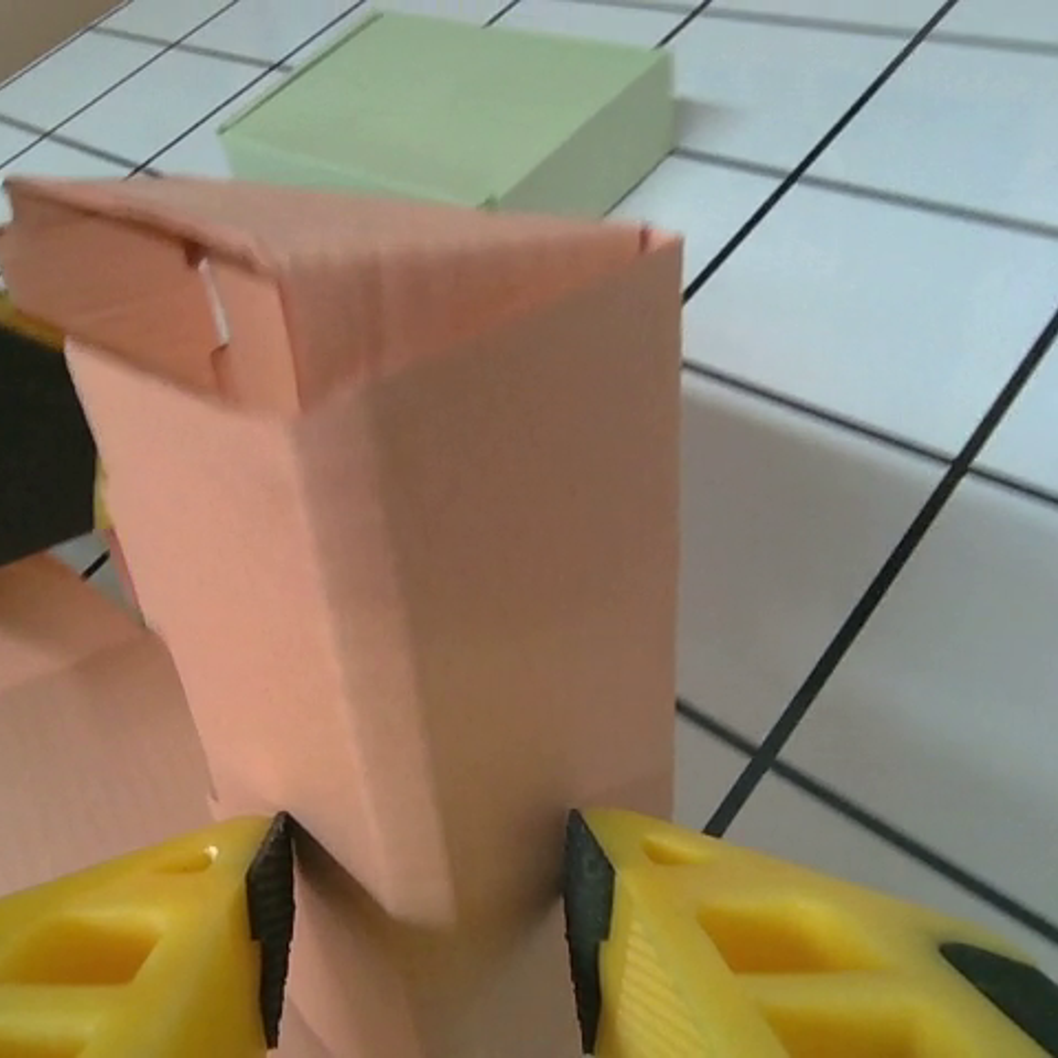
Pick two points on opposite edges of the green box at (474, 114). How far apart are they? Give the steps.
Physical size ≈ 16.5 cm
Edges: (274, 91), (673, 137)
Size in the image = √((673 - 274)² + (137 - 91)²) = 402 px
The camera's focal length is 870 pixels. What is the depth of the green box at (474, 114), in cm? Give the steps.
Distance from the camera = focal length · physical size / size in the image = 870 · 16.5 / 402 = 35.7 cm
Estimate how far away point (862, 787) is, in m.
0.19
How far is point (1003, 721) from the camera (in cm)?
19.0
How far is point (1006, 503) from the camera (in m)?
0.22
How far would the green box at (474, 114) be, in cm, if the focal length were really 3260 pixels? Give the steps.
Distance from the camera = focal length · physical size / size in the image = 3260 · 16.5 / 402 = 133.8 cm
